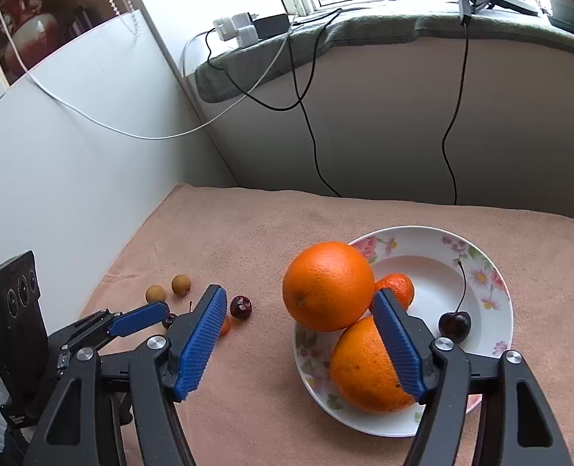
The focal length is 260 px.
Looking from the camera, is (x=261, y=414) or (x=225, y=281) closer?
(x=261, y=414)

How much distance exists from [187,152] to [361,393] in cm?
55.0

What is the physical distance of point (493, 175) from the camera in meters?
0.316

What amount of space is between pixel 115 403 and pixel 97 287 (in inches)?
17.45

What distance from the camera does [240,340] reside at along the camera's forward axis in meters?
0.251

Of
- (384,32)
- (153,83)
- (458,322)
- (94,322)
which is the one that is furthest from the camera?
(153,83)

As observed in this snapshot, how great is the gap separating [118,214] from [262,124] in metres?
0.321

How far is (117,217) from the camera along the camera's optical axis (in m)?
0.414

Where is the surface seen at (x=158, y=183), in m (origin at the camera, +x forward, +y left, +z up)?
(0.482, 0.262, 0.099)

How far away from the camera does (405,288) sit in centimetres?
18.3

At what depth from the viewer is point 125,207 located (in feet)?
1.398

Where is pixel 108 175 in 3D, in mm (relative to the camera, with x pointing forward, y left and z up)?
(384, 323, 99)

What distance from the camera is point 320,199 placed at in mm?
341

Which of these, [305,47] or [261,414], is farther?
[305,47]

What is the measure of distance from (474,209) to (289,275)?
225 mm

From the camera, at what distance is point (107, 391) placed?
0.059m

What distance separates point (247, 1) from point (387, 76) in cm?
67.5

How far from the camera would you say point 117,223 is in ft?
1.366

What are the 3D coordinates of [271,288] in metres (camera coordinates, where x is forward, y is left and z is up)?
(0.279, 0.017, -0.060)

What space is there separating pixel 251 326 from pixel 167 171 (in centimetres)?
38.8

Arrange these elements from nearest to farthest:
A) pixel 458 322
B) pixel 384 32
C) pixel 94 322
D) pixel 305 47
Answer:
pixel 458 322
pixel 94 322
pixel 384 32
pixel 305 47

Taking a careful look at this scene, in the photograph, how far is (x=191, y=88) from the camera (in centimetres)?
47.3

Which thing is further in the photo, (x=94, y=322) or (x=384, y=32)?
(x=384, y=32)
